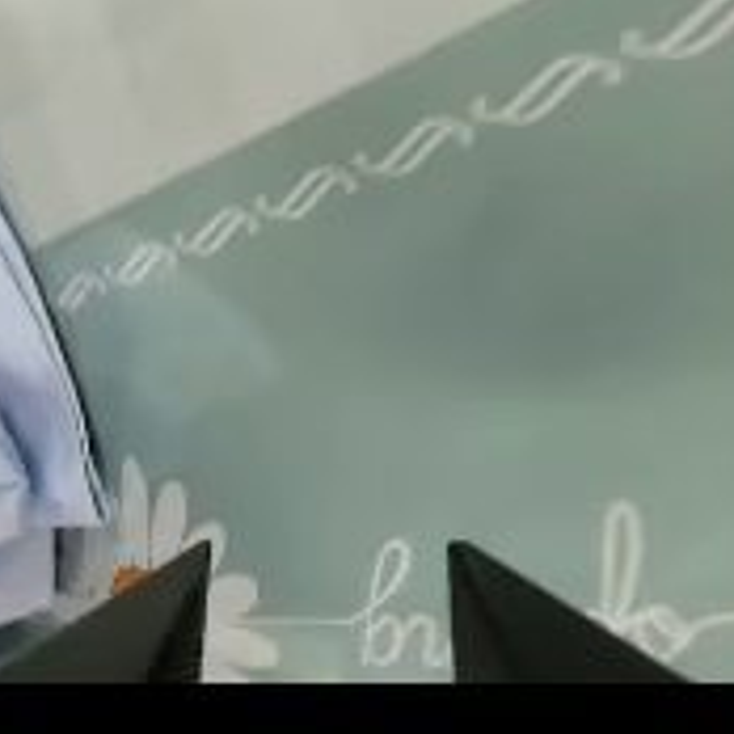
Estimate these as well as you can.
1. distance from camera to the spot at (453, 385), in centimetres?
23.7 centimetres
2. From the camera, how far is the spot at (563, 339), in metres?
0.216 metres
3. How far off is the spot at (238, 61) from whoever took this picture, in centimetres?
25.5 centimetres
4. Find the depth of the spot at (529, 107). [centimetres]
20.9 centimetres
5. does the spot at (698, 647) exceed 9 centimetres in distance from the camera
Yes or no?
yes
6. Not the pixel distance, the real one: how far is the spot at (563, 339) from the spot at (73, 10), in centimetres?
18.1 centimetres
